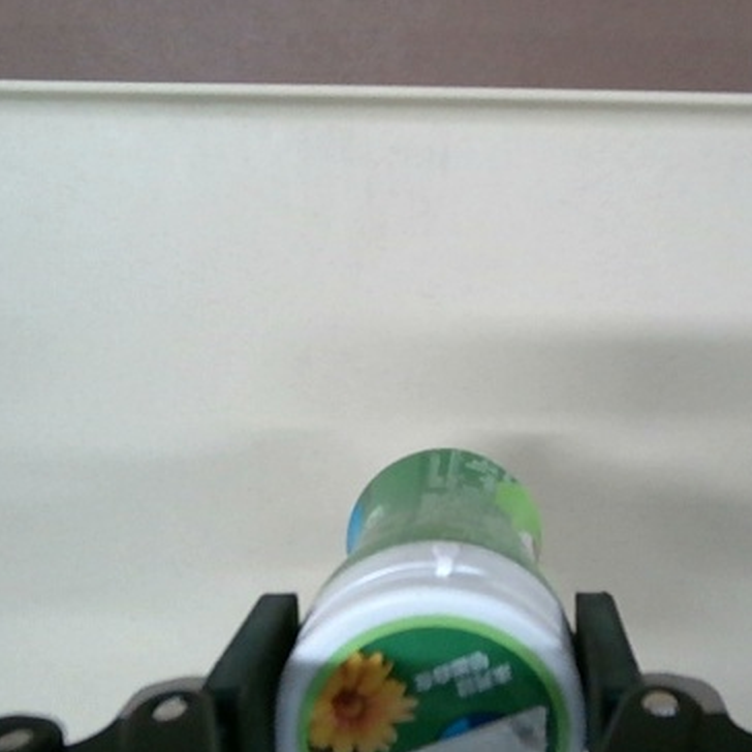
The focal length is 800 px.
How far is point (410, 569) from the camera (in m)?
0.134
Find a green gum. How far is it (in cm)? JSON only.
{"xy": [439, 523], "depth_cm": 15.5}
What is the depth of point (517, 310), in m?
0.275
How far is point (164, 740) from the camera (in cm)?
9.8
